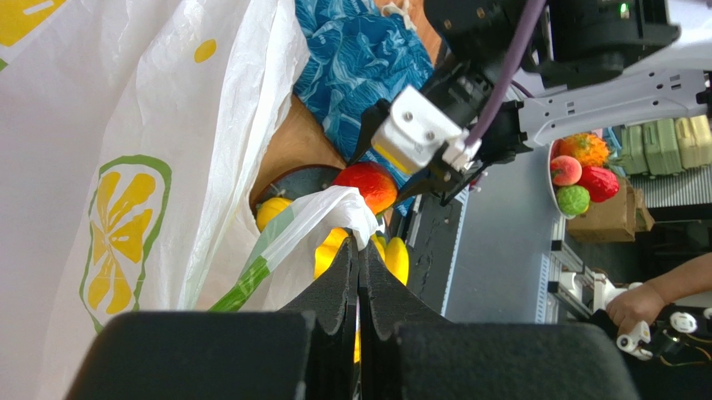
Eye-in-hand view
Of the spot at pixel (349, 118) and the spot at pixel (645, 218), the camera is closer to the spot at pixel (349, 118).
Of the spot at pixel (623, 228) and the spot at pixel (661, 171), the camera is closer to the spot at pixel (623, 228).
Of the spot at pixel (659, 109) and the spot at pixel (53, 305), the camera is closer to the spot at pixel (53, 305).
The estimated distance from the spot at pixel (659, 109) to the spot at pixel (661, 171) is 160.0 inches.
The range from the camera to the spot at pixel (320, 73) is 16.4 inches.
